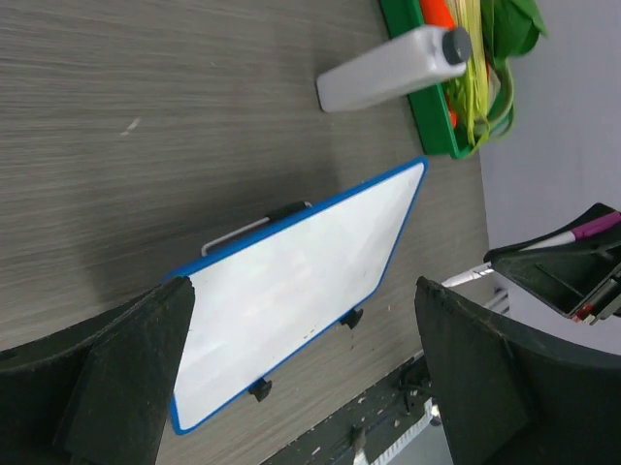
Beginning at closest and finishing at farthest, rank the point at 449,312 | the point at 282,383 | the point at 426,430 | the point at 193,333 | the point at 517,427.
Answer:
1. the point at 517,427
2. the point at 449,312
3. the point at 193,333
4. the point at 282,383
5. the point at 426,430

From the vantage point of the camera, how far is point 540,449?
0.237 feet

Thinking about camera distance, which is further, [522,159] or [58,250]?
[522,159]

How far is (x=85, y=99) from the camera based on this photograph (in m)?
0.315

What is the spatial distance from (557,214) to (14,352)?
840mm

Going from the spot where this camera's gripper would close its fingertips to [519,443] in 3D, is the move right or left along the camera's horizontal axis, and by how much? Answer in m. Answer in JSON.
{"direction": "right", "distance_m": 0.046}

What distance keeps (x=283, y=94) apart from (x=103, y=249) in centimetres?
26.3

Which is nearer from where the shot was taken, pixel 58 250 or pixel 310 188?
pixel 58 250

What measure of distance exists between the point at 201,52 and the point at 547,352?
405 mm

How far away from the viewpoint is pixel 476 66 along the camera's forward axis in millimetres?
579

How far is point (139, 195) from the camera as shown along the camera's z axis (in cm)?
34.3

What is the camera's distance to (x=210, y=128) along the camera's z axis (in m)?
0.388

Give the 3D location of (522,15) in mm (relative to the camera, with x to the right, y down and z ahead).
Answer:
(295, -307, 526)

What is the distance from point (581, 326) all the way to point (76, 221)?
0.883m

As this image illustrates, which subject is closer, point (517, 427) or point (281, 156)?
point (517, 427)

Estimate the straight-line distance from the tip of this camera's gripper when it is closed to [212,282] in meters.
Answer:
0.112

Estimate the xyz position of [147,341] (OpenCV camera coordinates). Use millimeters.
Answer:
(-45, 29, 104)

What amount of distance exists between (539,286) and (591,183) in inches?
18.42

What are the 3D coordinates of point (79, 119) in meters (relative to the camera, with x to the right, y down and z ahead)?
(-0.192, -0.095, 0.312)

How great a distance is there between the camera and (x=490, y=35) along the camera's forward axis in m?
0.567

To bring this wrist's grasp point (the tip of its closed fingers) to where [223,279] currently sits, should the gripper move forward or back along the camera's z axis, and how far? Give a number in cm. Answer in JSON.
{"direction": "forward", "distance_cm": 10.0}

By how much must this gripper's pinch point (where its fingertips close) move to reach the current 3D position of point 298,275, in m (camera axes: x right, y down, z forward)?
(-0.008, 0.017, 0.174)

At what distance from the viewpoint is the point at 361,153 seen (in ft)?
1.765

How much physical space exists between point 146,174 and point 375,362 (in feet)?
1.320

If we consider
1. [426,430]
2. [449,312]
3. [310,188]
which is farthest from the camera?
[426,430]

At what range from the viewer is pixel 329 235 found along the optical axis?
322mm

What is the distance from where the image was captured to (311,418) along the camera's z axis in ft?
1.553
